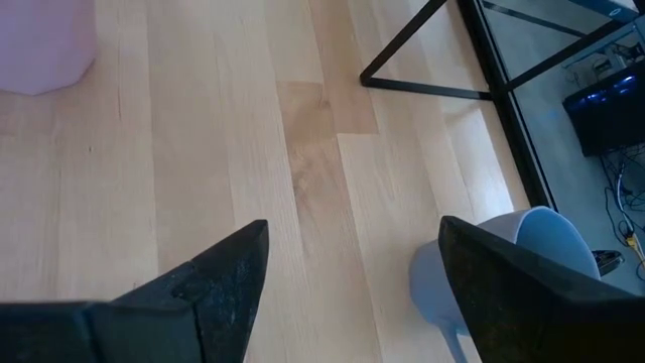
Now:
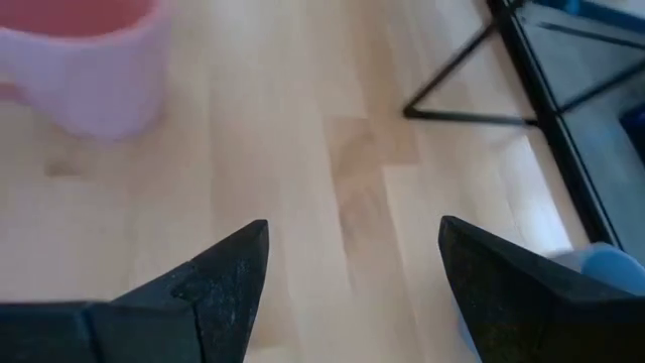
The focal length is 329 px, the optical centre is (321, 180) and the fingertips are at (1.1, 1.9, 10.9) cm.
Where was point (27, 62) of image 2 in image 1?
out of view
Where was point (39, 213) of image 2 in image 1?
out of view
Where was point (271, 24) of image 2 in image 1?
out of view
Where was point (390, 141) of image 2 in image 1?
[347, 109]
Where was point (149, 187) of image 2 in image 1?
[80, 147]
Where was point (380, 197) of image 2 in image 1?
[335, 164]
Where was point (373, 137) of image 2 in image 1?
[329, 104]
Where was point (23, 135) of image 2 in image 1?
out of view
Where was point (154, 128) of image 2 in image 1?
[84, 83]
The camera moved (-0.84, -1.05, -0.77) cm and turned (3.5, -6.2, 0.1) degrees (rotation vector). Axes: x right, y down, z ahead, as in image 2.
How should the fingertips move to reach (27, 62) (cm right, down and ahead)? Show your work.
Same point in image 1: out of view, so can't triangulate
Depth by eye: about 14.1 cm
Right of the camera: about -12.8 cm
Down from the camera: about -5.1 cm
From the fingertips = (right, down, depth) - fingertips = (-12.8, -5.1, 14.1) - (1.1, 1.9, 10.9) = (-13.9, -7.0, 3.2) cm
Between the fingers? no
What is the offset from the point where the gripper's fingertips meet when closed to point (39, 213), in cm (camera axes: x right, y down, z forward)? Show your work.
Same point in image 1: out of view, so can't triangulate
Depth by eye: about 18.5 cm
Right of the camera: about -16.1 cm
Down from the camera: about 1.9 cm
From the fingertips = (right, down, depth) - fingertips = (-16.1, 1.9, 18.5) - (1.1, 1.9, 10.9) = (-17.2, 0.0, 7.6) cm
Between the fingers? no
